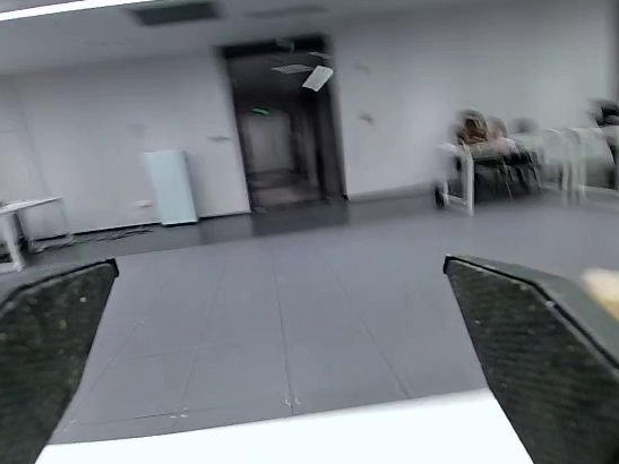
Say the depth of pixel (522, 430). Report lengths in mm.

Pixel (522, 430) is at a depth of 68 millimetres.

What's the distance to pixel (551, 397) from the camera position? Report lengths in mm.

Looking through the camera, pixel (551, 397) is about 60 millimetres away.

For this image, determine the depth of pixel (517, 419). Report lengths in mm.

Pixel (517, 419) has a depth from the camera of 70 millimetres.

